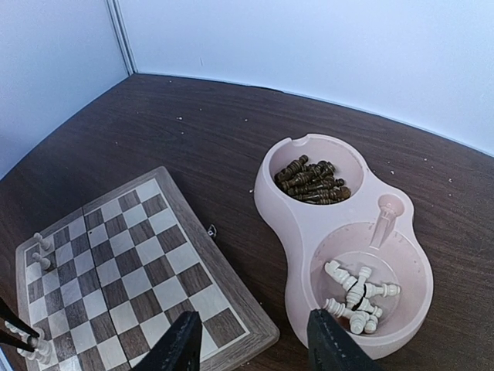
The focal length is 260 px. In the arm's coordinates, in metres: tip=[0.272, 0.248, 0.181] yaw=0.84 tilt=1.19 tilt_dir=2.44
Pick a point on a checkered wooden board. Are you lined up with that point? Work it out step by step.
Checkered wooden board: pixel (129, 268)
Spot straight below the gripper: (270, 362)
Gap right in the picture ≈ -0.156 m
Gap up in the picture ≈ 0.093 m
Picture right, in the arm's axes = (cos(yaw), sin(yaw)) = (cos(0.84), sin(0.84)) = (0.667, 0.745)
Picture up, in the arm's axes = (-sin(yaw), cos(yaw)) = (-0.745, 0.667)
Move = gap right · picture right + gap up · picture up = -0.156 · (0.667, 0.745) + 0.093 · (-0.745, 0.667) = (-0.173, -0.054) m
Goal = tip + move = (0.272, 0.248) + (-0.173, -0.054) = (0.099, 0.194) m
Length of the move = √((-0.173)² + (-0.054)²) = 0.181 m
Lined up (within 0.02 m)? 0.181 ≥ 0.02, so no
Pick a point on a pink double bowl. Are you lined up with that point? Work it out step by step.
Pink double bowl: pixel (366, 229)
Spot straight below the gripper: (270, 362)
Gap right in the picture ≈ 0.111 m
Gap up in the picture ≈ 0.121 m
Picture right, in the arm's axes = (cos(yaw), sin(yaw)) = (cos(0.84), sin(0.84)) = (0.667, 0.745)
Picture up, in the arm's axes = (-sin(yaw), cos(yaw)) = (-0.745, 0.667)
Move = gap right · picture right + gap up · picture up = 0.111 · (0.667, 0.745) + 0.121 · (-0.745, 0.667) = (-0.016, 0.163) m
Goal = tip + move = (0.272, 0.248) + (-0.016, 0.163) = (0.256, 0.411) m
Length of the move = √((-0.016)² + 0.163²) = 0.164 m
Lined up (within 0.02 m)? 0.164 ≥ 0.02, so no
